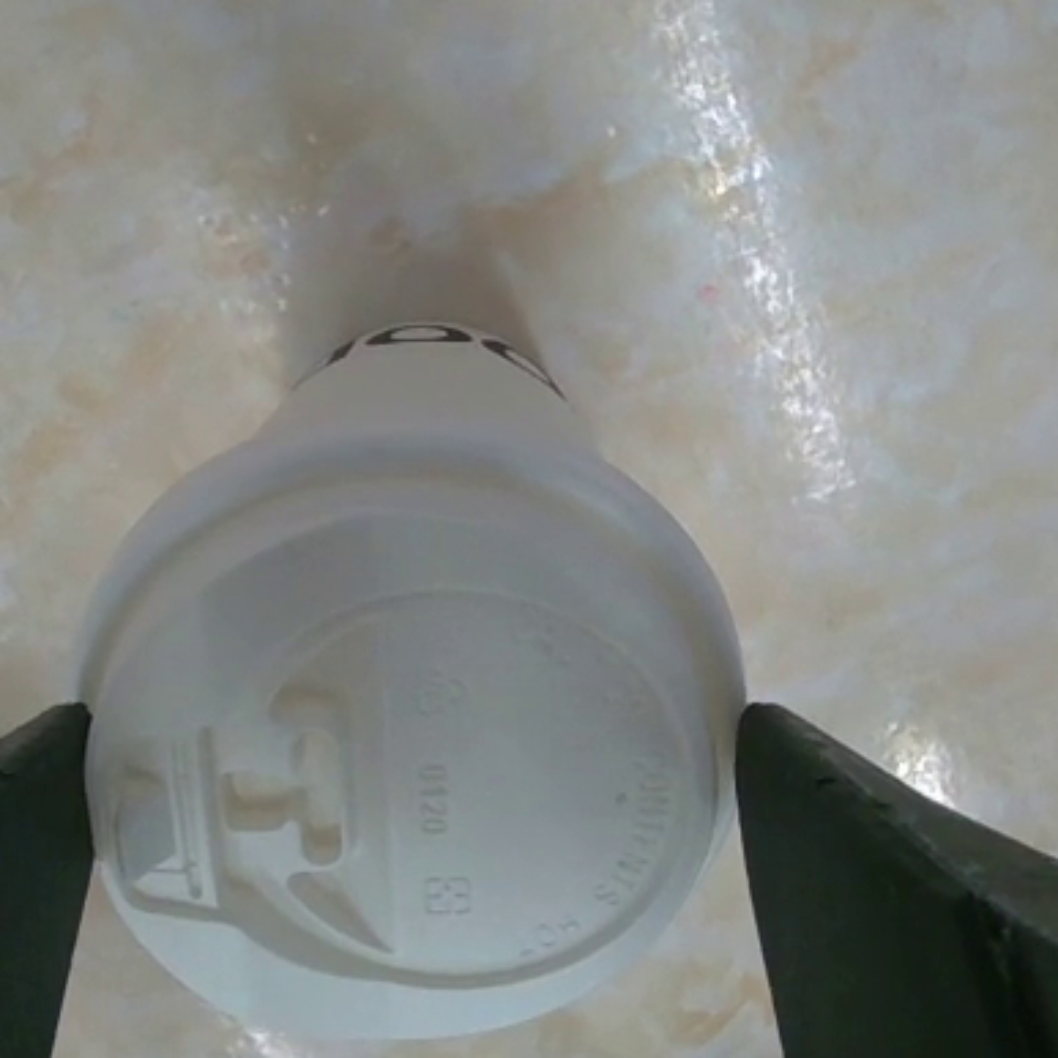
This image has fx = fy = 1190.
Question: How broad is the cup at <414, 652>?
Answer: ~83 millimeters.

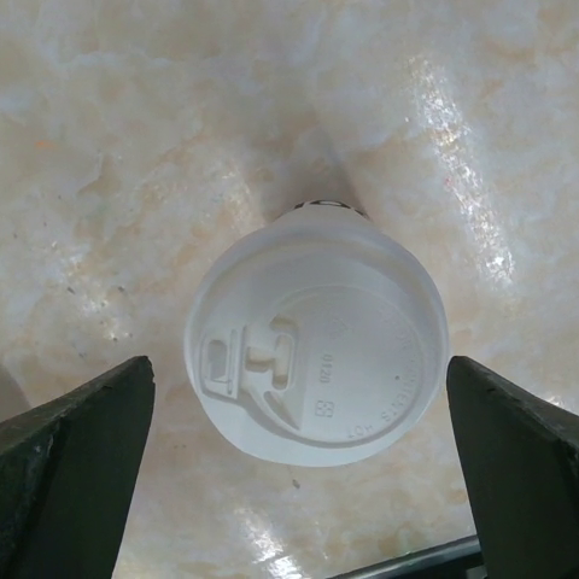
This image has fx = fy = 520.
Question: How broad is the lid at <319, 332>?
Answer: ~83 millimeters.

